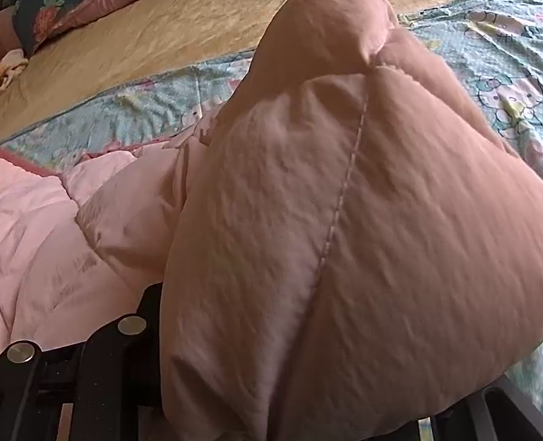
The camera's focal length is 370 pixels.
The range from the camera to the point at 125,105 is 53.6 cm.
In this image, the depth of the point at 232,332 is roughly 6.5 cm.
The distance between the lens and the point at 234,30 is 61.5 cm.
